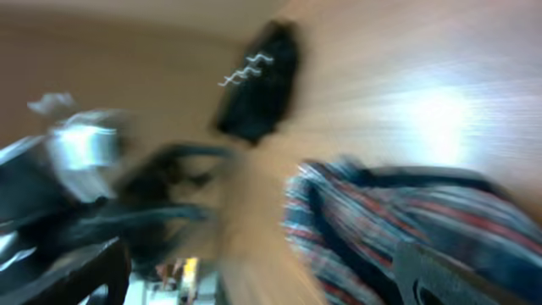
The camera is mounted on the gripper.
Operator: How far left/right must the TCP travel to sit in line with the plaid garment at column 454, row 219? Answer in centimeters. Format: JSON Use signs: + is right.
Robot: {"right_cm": 12.1}
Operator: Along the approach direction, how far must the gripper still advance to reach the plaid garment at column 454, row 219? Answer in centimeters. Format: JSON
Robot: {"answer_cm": 7.3}
